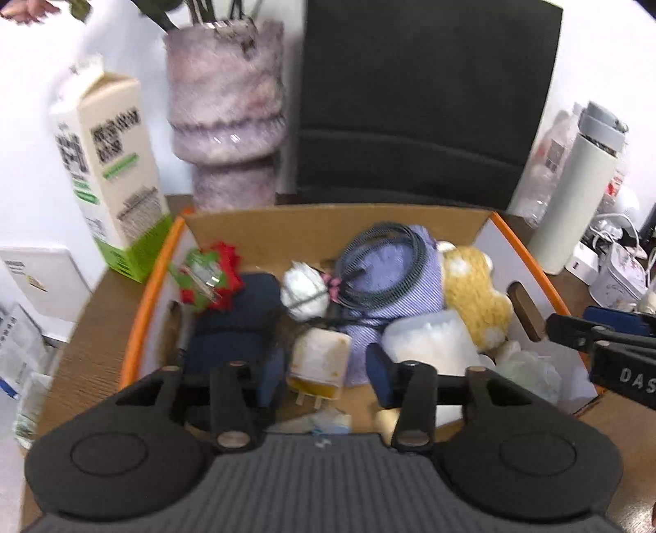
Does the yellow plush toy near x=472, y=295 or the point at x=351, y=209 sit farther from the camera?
the point at x=351, y=209
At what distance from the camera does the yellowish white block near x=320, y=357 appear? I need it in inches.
8 in
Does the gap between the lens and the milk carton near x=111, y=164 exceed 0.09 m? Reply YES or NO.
YES
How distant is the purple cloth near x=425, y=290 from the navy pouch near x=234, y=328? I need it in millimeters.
152 mm
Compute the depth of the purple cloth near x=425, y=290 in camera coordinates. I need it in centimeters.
24 cm
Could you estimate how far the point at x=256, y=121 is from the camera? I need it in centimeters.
27 cm
